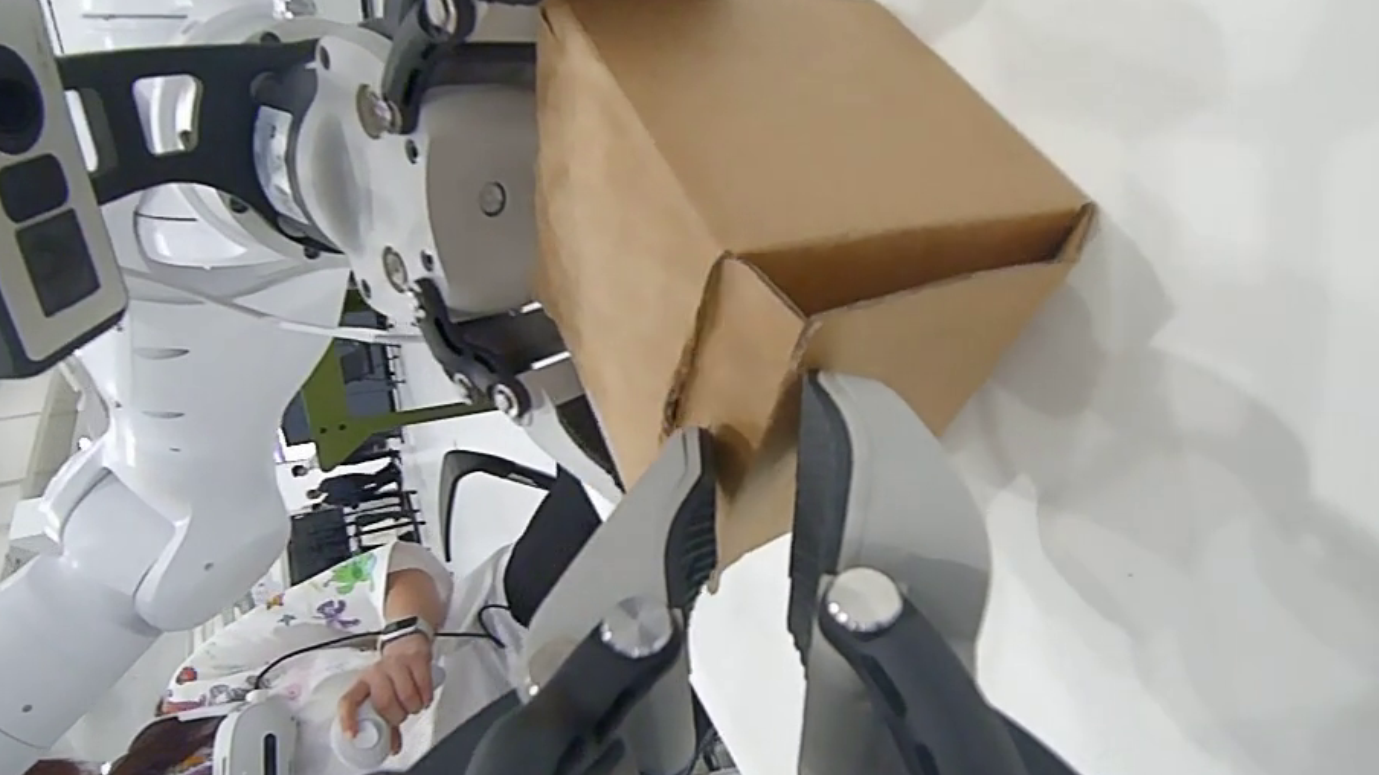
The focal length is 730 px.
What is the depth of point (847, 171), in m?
0.124
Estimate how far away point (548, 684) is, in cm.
8.3
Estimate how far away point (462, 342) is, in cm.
18.4
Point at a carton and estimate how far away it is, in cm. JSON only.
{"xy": [752, 125], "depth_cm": 12.6}
